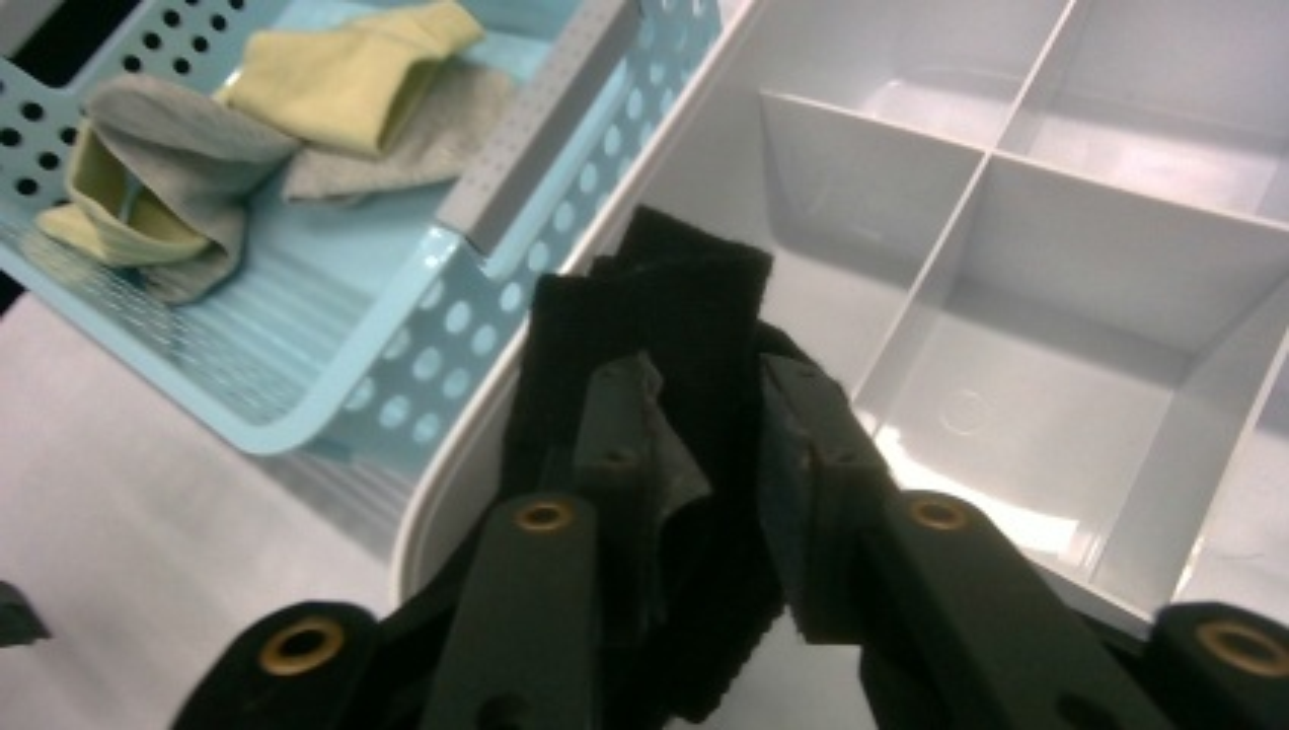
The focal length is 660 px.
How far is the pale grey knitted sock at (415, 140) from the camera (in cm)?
26.3
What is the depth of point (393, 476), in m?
0.23
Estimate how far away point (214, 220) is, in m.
0.28
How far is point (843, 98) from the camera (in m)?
0.21
